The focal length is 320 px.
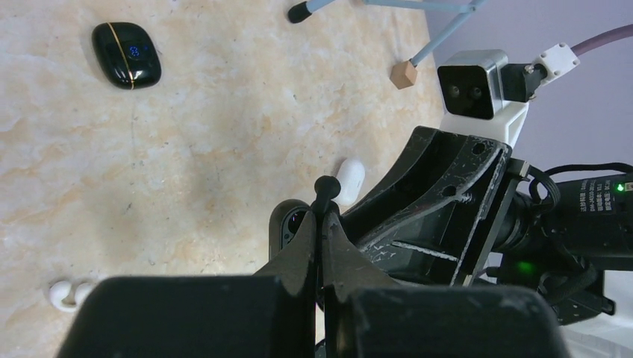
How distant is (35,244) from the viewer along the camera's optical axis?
0.763ft

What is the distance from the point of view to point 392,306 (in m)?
0.032

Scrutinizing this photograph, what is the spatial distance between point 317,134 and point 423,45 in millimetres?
347

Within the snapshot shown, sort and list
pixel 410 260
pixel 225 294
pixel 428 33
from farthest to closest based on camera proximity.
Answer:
pixel 428 33
pixel 410 260
pixel 225 294

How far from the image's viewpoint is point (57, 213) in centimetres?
24.1

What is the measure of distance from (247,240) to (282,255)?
0.865 ft

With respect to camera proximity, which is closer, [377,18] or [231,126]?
[231,126]

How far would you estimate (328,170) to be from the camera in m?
0.433

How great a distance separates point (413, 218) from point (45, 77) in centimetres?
28.5

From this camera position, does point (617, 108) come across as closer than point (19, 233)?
No

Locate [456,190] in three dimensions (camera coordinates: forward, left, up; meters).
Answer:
(0.190, -0.079, -0.007)

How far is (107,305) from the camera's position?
3.2cm

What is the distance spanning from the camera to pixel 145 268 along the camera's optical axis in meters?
0.280

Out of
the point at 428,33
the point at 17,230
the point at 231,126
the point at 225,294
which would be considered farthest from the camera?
the point at 428,33

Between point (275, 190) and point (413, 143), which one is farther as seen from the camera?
point (275, 190)

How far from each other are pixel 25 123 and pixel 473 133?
325 mm

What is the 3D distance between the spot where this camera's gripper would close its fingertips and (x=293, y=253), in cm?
5.3

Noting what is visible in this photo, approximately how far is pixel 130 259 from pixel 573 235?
34.4 centimetres

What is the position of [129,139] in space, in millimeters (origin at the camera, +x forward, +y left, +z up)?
(277, 166, 34)

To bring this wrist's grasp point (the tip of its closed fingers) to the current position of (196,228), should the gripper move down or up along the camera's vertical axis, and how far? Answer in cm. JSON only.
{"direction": "down", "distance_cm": 2.9}

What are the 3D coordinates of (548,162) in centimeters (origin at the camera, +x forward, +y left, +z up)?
(60.1, -42.6, 3.0)

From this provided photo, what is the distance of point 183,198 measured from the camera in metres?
0.304

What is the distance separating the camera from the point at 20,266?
227 millimetres

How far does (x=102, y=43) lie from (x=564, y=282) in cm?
41.3

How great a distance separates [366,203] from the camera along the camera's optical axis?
8.22 inches

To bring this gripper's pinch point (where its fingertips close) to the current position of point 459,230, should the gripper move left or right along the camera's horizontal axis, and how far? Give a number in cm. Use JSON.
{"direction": "right", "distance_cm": 8.7}

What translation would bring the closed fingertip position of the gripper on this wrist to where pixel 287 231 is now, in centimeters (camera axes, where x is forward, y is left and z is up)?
(3.4, 1.9, -1.0)
